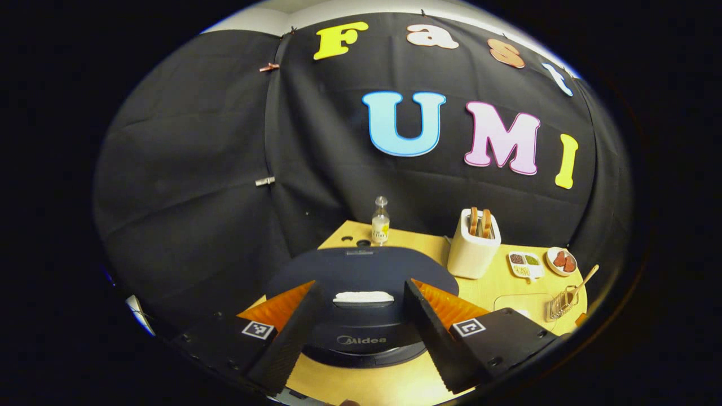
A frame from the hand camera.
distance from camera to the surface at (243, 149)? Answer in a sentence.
The surface at (243, 149) lies at roughly 66.9 cm from the camera.
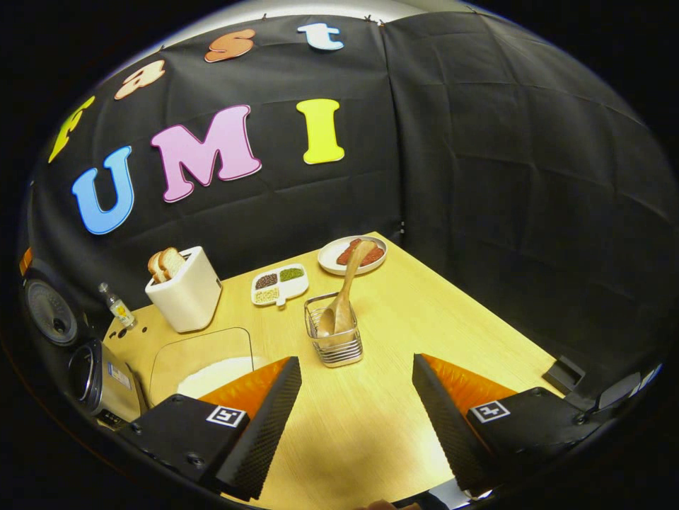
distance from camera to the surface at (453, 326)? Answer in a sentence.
The surface at (453, 326) lies at roughly 35.5 cm from the camera.
